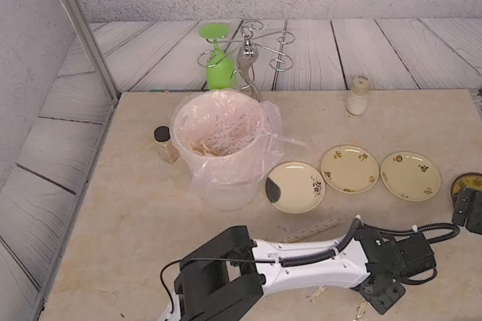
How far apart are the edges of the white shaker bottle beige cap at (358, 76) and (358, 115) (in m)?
0.127
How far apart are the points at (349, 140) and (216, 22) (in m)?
0.497
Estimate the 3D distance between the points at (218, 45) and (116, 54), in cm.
35.8
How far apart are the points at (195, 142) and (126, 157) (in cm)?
28.2
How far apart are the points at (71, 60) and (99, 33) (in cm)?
11.5
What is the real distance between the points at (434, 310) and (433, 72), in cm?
69.5
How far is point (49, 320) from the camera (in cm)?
83.1
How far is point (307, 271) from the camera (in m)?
0.505
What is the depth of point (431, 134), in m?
1.135
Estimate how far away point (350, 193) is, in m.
1.000
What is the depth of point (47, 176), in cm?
92.1
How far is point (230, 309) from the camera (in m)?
0.457
